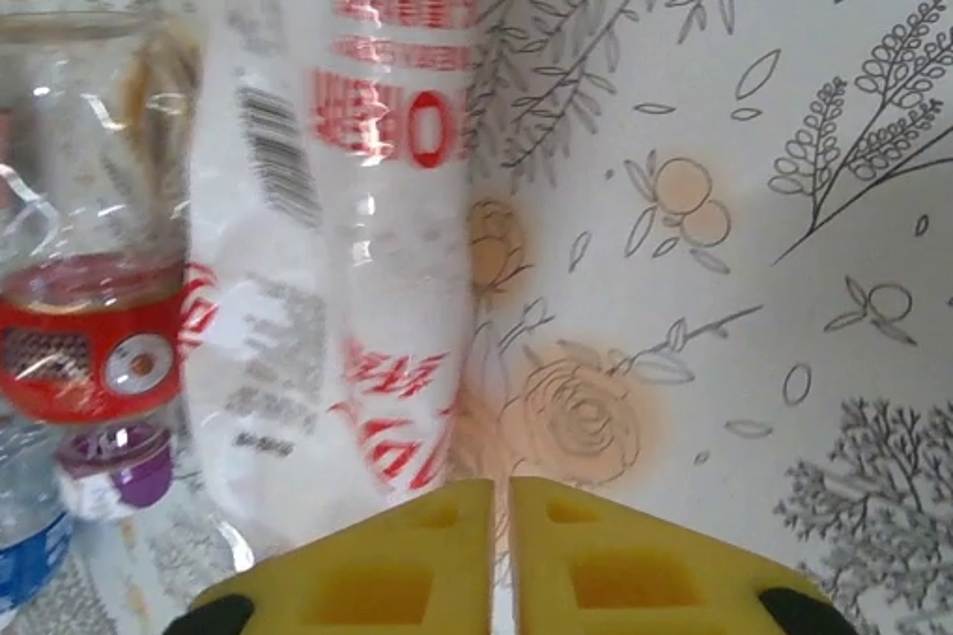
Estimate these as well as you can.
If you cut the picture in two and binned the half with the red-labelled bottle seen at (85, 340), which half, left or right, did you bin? left
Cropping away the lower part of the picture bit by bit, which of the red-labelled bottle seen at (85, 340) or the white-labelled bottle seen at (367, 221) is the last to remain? the white-labelled bottle
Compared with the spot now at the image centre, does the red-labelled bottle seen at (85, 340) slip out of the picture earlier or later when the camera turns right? earlier
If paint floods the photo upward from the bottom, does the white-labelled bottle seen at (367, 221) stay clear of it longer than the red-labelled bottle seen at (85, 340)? yes
